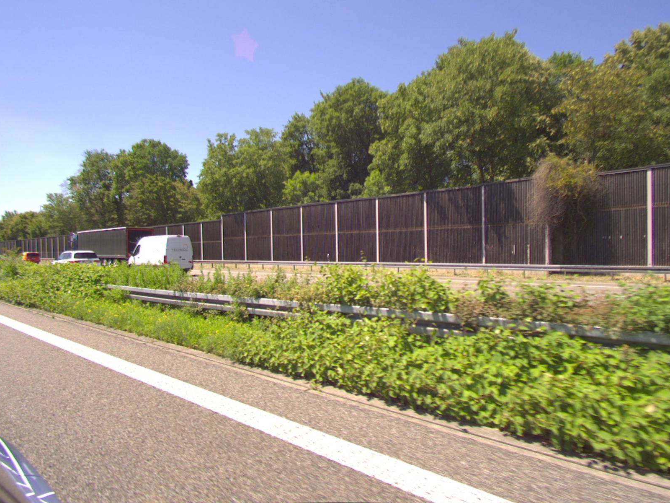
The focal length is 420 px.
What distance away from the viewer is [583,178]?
2168 centimetres

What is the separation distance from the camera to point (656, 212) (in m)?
20.0

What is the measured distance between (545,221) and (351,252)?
14.2 m

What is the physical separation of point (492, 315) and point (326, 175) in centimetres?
5165

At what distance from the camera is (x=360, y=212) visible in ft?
104

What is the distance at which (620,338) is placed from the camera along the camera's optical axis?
12.9 ft

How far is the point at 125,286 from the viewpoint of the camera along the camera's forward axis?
37.4 feet

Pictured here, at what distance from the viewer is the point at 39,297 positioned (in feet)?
38.8

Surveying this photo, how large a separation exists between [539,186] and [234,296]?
65.0 ft

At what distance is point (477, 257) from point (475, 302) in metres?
21.8

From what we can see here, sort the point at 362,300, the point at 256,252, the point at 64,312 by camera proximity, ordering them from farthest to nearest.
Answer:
the point at 256,252 > the point at 64,312 > the point at 362,300

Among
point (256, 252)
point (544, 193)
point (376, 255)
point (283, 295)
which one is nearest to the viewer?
point (283, 295)

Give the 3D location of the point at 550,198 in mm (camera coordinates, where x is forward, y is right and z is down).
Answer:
(21641, 11293, -2691)

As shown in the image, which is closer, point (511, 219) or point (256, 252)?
point (511, 219)

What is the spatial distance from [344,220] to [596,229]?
55.9 ft

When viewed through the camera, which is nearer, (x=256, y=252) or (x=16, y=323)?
(x=16, y=323)

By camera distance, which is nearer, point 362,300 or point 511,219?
point 362,300

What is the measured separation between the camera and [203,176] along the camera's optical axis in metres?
44.9

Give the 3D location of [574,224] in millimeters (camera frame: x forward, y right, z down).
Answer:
(22348, 12974, -1453)

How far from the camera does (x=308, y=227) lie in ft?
116

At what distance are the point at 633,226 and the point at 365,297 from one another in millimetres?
20921

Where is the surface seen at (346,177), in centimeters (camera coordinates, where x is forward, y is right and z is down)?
(4521, 118, -783)

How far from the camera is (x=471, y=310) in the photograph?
473 cm
